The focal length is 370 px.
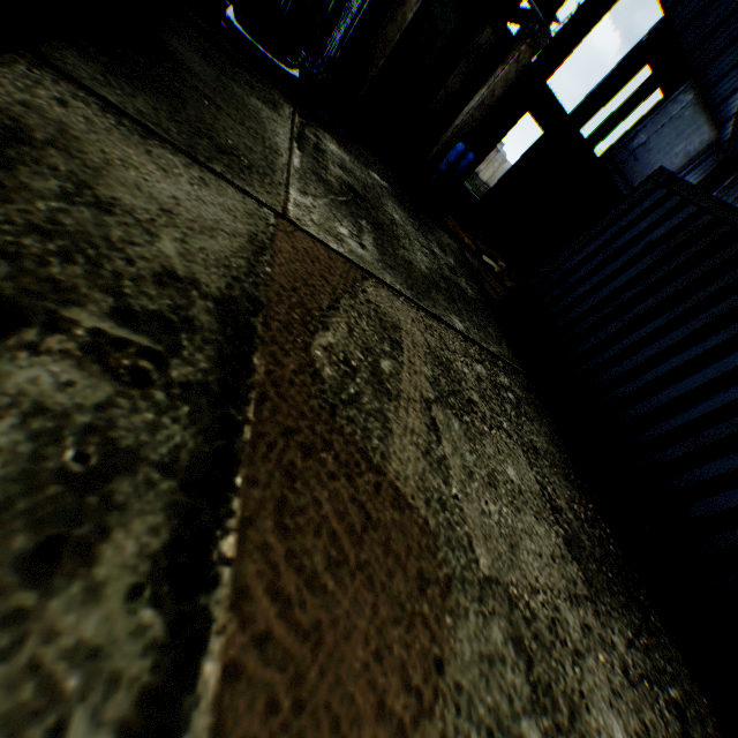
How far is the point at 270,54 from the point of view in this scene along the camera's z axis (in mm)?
6258

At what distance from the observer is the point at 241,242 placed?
264cm

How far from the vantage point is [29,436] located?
118 centimetres

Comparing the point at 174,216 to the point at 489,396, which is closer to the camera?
the point at 174,216

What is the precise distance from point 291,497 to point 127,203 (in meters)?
1.90

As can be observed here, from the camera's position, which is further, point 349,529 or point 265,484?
point 349,529

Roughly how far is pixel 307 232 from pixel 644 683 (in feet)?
14.4

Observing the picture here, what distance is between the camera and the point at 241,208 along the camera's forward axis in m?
2.94

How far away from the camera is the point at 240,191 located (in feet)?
10.1

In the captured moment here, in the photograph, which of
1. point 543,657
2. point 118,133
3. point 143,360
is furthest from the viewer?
point 118,133

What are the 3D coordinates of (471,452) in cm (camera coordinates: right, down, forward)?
(82, 67, 297)

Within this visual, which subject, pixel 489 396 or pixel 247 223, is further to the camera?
pixel 489 396

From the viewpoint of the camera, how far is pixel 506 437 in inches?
142

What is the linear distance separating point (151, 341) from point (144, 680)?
4.07 feet

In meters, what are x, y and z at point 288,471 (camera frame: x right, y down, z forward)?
(-0.38, 0.48, 1.74)

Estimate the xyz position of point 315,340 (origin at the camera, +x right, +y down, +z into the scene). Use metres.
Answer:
(-0.36, -0.19, 2.50)

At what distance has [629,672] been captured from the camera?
2.55 m

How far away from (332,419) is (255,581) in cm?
95

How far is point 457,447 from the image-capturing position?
2869mm

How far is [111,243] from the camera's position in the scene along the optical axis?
187 cm

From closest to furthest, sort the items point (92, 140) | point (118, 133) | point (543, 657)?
point (543, 657), point (92, 140), point (118, 133)

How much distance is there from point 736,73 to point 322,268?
28599 millimetres

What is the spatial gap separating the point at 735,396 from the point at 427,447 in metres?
3.58
